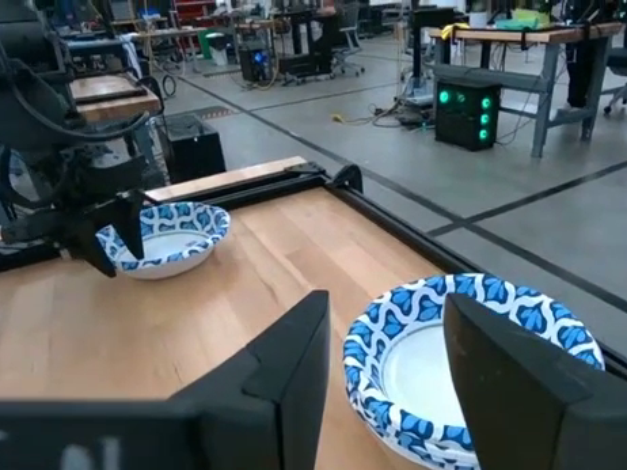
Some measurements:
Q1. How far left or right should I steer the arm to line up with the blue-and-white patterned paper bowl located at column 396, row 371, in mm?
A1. My estimate is 33 mm to the right.

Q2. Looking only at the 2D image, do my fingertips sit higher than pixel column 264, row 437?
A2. Yes.

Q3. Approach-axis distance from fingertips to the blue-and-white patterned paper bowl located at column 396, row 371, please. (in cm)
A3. Approximately 20.6 cm.

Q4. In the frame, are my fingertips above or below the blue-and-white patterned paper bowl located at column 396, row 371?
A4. The fingertips appear above the blue-and-white patterned paper bowl located at column 396, row 371 in the frame.

